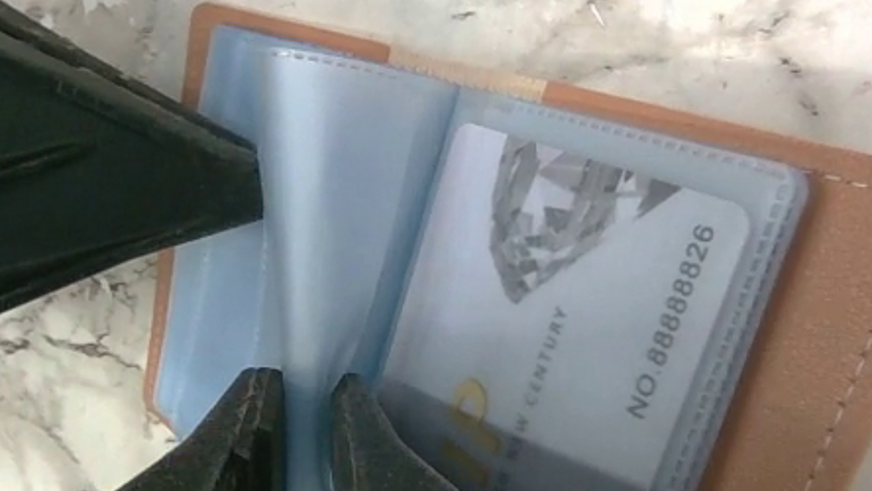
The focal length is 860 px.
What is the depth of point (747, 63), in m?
0.124
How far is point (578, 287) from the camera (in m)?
0.132
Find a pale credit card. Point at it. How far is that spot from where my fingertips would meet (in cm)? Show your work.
Where the fingertips would meet: at (307, 390), depth ≈ 14.9 cm
Pale credit card: at (578, 258), depth ≈ 13.2 cm
Ahead = object depth − fingertip depth = 13.2 − 14.9 = -1.7 cm
Right of the fingertips ≈ 4.3 cm
Down from the fingertips ≈ -2.3 cm
Straight-line distance = √(ahead² + right² + down²) = √((-1.7)² + 4.3² + (-2.3)²) = 5.2 cm
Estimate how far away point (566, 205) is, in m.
0.133
